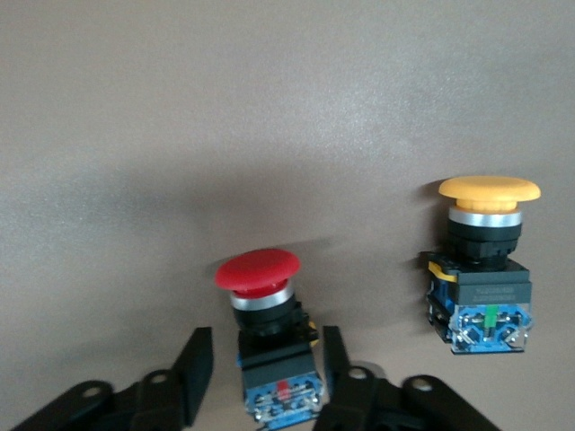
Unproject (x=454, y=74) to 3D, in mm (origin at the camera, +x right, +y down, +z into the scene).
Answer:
(77, -66, 160)

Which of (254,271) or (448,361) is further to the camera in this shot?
(448,361)

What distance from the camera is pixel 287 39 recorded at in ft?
0.516

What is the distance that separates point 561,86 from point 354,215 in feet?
0.372

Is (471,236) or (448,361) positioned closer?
(471,236)

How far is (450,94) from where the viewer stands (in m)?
0.162

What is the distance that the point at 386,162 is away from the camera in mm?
167

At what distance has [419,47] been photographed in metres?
0.158

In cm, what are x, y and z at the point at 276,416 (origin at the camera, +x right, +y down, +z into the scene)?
(-0.6, 9.1, 15.8)

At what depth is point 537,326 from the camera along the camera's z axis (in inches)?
7.24

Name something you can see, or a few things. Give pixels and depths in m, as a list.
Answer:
- orange-capped button (486, 269): 0.151 m

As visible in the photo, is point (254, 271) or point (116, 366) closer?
point (254, 271)

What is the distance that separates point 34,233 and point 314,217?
0.140m

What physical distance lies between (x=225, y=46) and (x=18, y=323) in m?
0.176

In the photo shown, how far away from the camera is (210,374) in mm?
156

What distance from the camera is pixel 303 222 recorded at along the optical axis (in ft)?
0.566

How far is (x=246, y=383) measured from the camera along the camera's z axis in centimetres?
15.3

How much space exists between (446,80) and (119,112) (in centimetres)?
15.4
